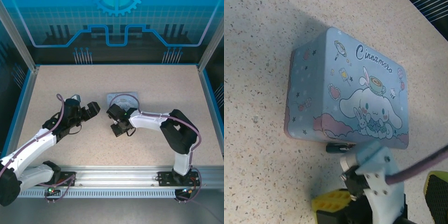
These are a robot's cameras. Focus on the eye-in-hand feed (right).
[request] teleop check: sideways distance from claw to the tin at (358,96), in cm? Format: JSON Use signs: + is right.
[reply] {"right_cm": 4.9}
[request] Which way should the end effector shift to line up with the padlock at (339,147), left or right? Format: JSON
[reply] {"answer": "right"}
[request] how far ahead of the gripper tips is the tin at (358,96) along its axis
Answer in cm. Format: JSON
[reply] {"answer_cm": 16.8}
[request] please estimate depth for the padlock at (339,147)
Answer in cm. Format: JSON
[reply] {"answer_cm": 29.5}
